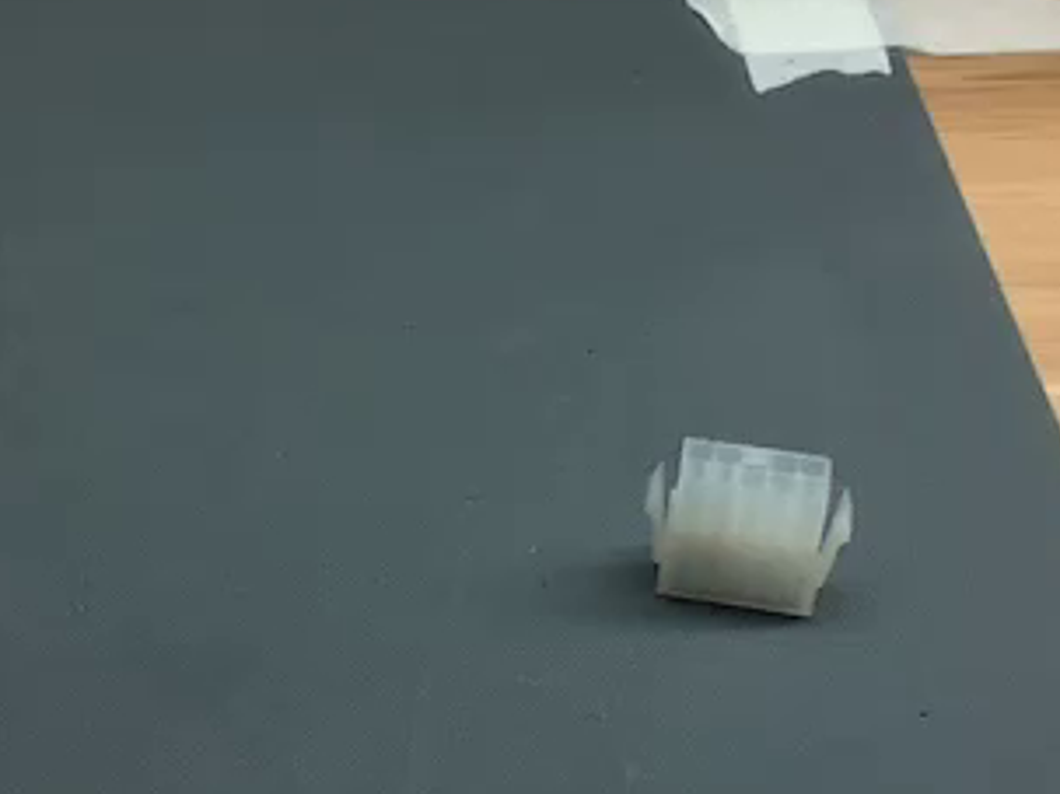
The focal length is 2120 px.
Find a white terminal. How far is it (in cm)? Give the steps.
Position in the image: (746, 533)
Edges: (650, 512), (847, 541)
Size in pixels = √((847 - 650)² + (541 - 512)²) = 199 px
Physical size ≈ 3.0 cm
Depth = focal length · physical size / size in pixels = 2120 · 3.0 / 199 = 32.0 cm
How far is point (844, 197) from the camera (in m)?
0.41
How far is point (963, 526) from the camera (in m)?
0.35
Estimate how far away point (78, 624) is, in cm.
32.2
